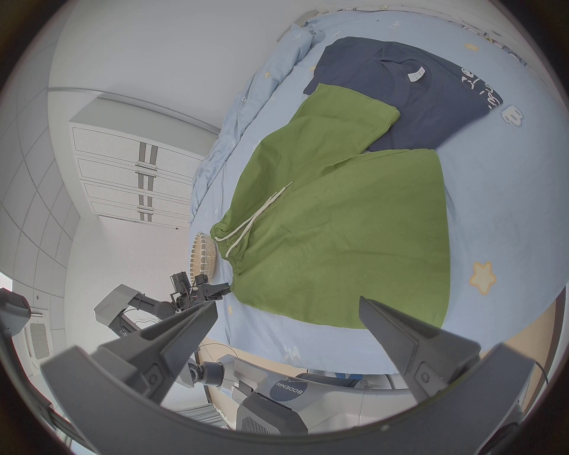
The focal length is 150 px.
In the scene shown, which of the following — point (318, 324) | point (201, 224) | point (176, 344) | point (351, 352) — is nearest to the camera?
point (176, 344)

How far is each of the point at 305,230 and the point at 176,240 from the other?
2914 mm

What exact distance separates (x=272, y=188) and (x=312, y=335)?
13.09 inches

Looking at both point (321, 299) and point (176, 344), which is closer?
point (176, 344)

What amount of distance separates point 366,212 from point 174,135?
1764 millimetres

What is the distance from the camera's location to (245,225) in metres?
0.391

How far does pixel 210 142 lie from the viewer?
1447mm

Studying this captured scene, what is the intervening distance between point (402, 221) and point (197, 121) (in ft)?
6.631

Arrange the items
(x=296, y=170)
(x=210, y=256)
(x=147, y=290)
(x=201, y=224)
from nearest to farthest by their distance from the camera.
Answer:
(x=296, y=170), (x=210, y=256), (x=201, y=224), (x=147, y=290)

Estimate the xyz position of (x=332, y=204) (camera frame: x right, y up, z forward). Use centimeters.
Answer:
(7.4, 3.4, 22.3)

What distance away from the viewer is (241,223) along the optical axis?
392mm

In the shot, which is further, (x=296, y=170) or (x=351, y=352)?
(x=296, y=170)

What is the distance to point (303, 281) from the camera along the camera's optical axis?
262 mm

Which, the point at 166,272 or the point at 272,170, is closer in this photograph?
the point at 272,170

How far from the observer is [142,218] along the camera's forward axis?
1813 millimetres

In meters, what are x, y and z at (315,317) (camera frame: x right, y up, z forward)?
(0.053, -0.147, 0.227)

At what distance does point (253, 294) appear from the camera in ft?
1.179

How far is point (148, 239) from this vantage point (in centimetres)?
203.3

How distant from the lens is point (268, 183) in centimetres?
37.6

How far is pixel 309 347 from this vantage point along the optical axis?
23.2 cm

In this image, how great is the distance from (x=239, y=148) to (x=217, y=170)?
28.3 cm

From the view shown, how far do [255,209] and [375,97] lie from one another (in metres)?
0.358

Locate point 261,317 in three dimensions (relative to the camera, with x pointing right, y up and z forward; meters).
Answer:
(-0.053, -0.220, 0.344)
